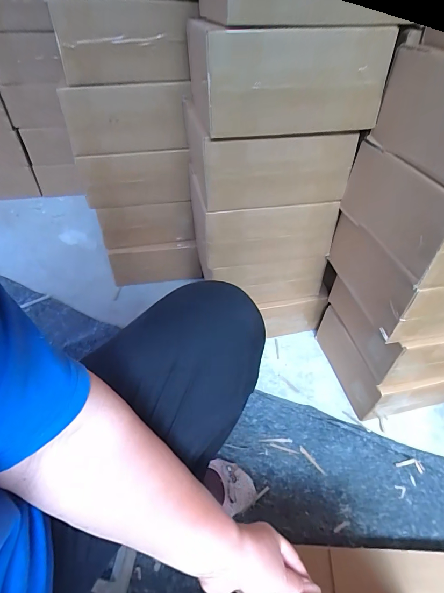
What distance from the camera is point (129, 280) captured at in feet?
3.116

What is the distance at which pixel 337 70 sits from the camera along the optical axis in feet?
1.509

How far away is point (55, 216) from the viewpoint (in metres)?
1.198

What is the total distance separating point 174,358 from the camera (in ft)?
1.132

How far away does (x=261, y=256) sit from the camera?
0.672 meters

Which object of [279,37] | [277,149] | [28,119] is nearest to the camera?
[279,37]

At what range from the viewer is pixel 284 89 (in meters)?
0.456

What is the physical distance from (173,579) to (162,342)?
1.441 feet

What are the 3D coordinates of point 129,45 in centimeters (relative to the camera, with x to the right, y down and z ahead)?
(-15.5, -42.1, 57.1)

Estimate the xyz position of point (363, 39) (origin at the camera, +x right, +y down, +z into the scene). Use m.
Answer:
(0.181, -0.328, 0.434)

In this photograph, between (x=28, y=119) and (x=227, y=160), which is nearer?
(x=227, y=160)

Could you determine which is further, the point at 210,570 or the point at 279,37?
the point at 279,37

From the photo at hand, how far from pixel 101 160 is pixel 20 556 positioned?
0.671 m

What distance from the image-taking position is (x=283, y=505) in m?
0.615

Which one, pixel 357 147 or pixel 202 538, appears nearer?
pixel 202 538

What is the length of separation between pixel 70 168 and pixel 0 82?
292 millimetres

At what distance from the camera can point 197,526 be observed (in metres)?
0.298

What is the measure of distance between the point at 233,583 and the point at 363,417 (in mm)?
484

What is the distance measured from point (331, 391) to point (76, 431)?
650 millimetres

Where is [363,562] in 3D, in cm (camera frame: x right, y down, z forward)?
(22.7, 42.7, 54.6)

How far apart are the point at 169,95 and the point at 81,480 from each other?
637 millimetres

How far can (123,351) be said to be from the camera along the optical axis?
1.180 feet

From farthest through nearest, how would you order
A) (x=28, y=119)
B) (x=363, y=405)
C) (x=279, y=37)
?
(x=28, y=119)
(x=363, y=405)
(x=279, y=37)
